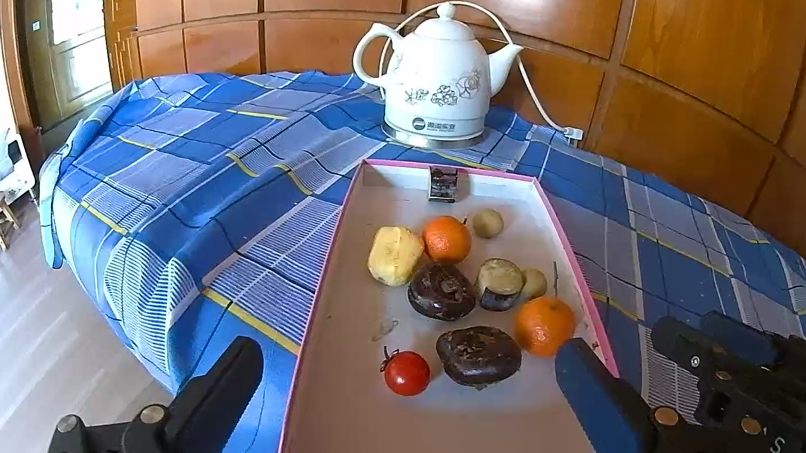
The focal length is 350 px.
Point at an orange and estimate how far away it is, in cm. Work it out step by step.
Pixel: (447, 241)
Edge pixels: (423, 239), (470, 239)
Size in pixels = 470 − 423 = 47 px
Physical size ≈ 3.7 cm
Distance from the camera = focal length × physical size / size in pixels = 350 × 3.7 / 47 = 27.6 cm
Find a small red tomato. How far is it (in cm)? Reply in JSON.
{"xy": [406, 370], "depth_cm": 18.3}
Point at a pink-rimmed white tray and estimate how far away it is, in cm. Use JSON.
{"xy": [514, 434], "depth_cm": 17.6}
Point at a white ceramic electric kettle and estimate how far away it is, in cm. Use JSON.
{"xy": [441, 78], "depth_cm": 41.0}
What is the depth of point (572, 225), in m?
0.35
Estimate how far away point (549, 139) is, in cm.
53.9
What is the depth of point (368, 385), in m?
0.20
